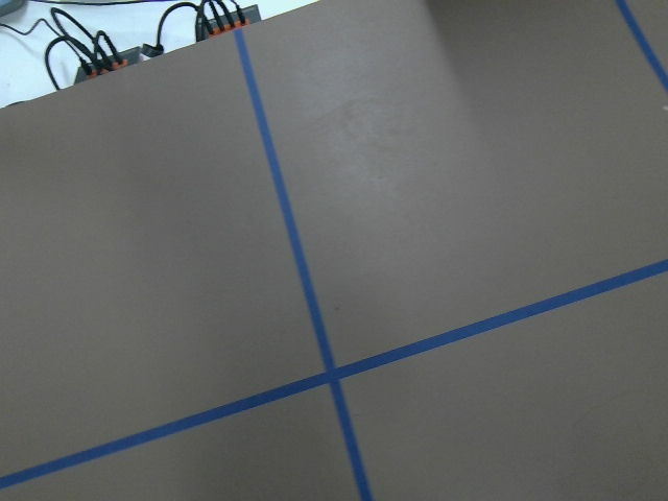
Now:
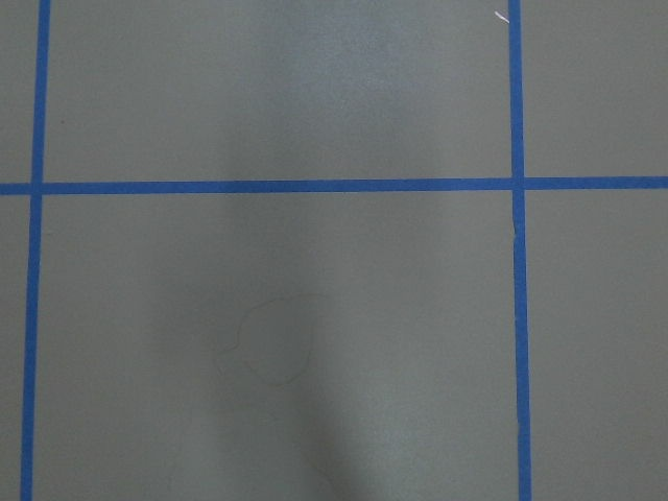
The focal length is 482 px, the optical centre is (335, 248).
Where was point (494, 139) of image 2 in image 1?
out of view
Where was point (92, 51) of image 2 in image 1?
[341, 242]
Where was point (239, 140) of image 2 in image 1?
[497, 277]
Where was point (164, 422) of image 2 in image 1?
out of view
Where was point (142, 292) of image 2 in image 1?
[465, 444]
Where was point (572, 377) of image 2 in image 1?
out of view
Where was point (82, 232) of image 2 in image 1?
[388, 403]
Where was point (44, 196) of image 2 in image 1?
[341, 381]
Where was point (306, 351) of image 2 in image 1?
[642, 453]
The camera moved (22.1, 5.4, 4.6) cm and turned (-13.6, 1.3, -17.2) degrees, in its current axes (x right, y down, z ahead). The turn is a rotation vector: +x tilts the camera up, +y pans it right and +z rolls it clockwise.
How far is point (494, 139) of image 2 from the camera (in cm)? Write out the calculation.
In image 1: out of view, so can't triangulate
Estimated depth ≈ 39.7 cm
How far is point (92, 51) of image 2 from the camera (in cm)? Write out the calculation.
In image 1: (341, 242)
Lens distortion: small
Corrected for the turn = (341, 242) rotated by (13.6, -1.3, 17.2) degrees = (349, 127)
Parallax in x = 349 - 92 = 257 px
Pixels from centre = 349 - 335 = 14 px
Depth = (focal length × move right - pixels from centre × move ahead) / parallax = (482 × 22.1 - 14 × 4.6) / 257 = (10652.2 - 64.4) / 257 = 10587.8 / 257 = 41.2 cm
